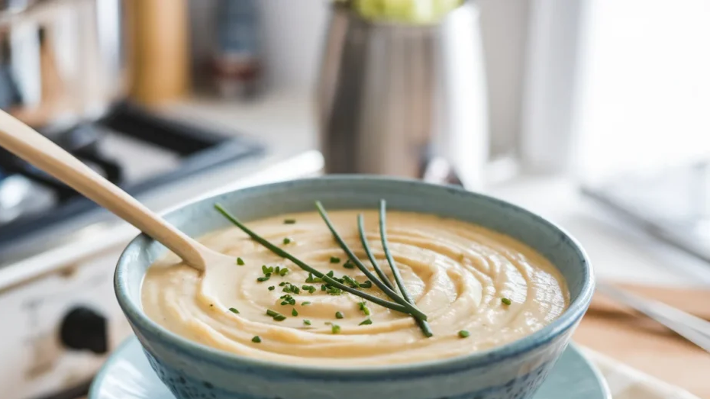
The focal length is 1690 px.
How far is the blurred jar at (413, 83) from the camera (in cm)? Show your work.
Edges: (467, 2), (468, 188)
True size ≈ 9.7 cm
Apparent size = √((468 - 467)² + (188 - 2)²) = 186 px
Distance from the camera = focal length · true size / apparent size = 1690 · 9.7 / 186 = 88.1 cm
